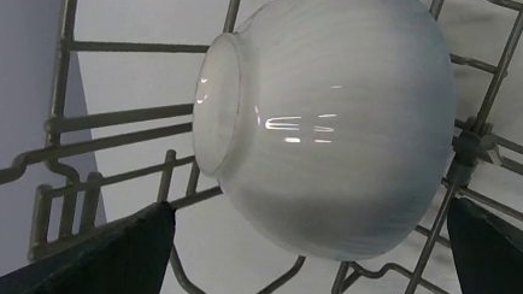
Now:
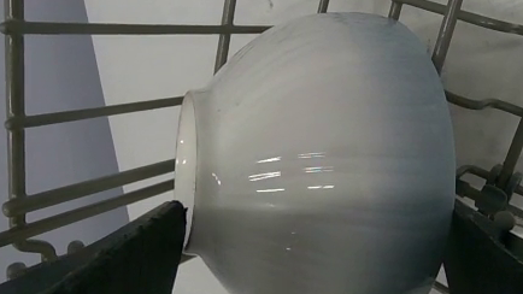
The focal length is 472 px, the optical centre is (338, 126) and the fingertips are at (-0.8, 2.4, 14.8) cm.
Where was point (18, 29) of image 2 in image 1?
out of view
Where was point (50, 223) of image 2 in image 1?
[79, 147]
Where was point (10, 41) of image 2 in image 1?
out of view
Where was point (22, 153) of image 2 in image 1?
[64, 75]
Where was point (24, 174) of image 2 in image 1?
[64, 95]
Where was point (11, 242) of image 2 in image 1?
[47, 159]
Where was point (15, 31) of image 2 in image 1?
out of view
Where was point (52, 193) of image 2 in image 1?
[83, 119]
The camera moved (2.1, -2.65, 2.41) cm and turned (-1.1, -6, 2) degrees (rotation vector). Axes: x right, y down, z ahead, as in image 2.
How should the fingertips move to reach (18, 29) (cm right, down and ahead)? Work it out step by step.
Match in image 1: out of view, so can't triangulate
Estimated depth ≈ 13.0 cm
Right of the camera = (x − centre x) × depth ÷ focal length = (18 − 338) × 13.0 ÷ 472 = -8.8 cm
Down from the camera = (y − centre y) × depth ÷ focal length = (29 − 126) × 13.0 ÷ 472 = -2.7 cm
Offset = (right, down, depth) − fingertips = (-8.8, -2.7, 13.0) − (-0.8, 2.4, 14.8) = (-8.0, -5.1, -1.8) cm
Between the fingers? no
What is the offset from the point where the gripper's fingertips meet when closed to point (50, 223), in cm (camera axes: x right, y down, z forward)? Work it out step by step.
Match in image 1: (79, 147)
Lens distortion: small
Corrected for the turn = (79, 147) rotated by (1.1, 6, -2) degrees = (141, 145)
Shift in x = 141 − 50 = 91 px
Pixels from centre = 141 − 338 = -197 px
Depth = (focal length × move right − pixels from centre × move ahead) ÷ shift = (472 × 2.1 − (-197) × 2.41) ÷ 91 = (991.2 − (-474.77)) ÷ 91 = 1465.97 ÷ 91 = 16.1 cm
Right of the camera = (x − centre x) × depth ÷ focal length = (50 − 338) × 16.1 ÷ 472 = -9.8 cm
Down from the camera = (y − centre y) × depth ÷ focal length = (223 − 126) × 16.1 ÷ 472 = 3.3 cm
Offset = (right, down, depth) − fingertips = (-9.8, 3.3, 16.1) − (-0.8, 2.4, 14.8) = (-9.0, 0.9, 1.3) cm
Between the fingers? no
